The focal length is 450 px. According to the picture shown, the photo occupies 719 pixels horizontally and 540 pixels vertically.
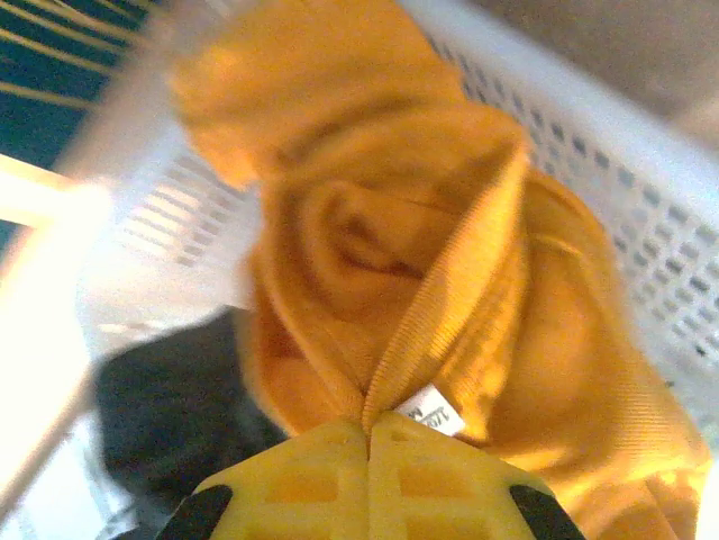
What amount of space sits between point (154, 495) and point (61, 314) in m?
0.208

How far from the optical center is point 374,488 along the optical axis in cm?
6.2

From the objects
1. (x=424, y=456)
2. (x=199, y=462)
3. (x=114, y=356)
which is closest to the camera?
(x=424, y=456)

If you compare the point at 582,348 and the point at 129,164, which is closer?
the point at 582,348

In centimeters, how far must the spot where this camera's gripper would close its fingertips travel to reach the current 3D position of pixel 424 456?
2.4

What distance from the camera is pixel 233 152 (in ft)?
0.741

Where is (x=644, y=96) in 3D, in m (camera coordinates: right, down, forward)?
(0.130, -0.081, 0.200)

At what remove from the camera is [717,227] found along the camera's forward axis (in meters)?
0.141

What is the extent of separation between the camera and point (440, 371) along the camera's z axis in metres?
0.103

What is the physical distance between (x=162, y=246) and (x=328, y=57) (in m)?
0.165

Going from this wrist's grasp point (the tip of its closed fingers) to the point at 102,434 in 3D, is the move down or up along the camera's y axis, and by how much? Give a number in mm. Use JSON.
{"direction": "down", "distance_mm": 52}

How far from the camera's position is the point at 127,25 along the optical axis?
0.258 m

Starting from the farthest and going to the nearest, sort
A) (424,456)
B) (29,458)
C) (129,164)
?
(29,458) → (129,164) → (424,456)

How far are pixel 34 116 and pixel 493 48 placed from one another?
25.7cm

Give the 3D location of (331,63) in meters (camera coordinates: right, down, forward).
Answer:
(-0.013, -0.099, 0.207)

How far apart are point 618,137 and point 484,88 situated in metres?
0.069

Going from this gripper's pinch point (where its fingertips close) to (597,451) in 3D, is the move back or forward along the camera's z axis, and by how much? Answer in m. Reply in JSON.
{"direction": "forward", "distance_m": 0.023}

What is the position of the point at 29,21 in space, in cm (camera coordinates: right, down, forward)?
(-17.2, -13.2, 23.0)

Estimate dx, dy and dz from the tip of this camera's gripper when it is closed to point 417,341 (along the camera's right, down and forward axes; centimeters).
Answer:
(1.1, -2.0, 0.6)

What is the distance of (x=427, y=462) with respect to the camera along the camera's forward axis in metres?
0.070

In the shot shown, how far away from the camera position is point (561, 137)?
0.178 metres

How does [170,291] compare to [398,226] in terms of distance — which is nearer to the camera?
[398,226]

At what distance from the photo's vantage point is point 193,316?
1.016 ft

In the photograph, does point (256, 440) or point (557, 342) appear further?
point (256, 440)

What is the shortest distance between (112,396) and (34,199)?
14.5 cm

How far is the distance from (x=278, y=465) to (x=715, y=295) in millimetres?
175

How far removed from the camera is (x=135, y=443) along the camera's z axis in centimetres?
23.0
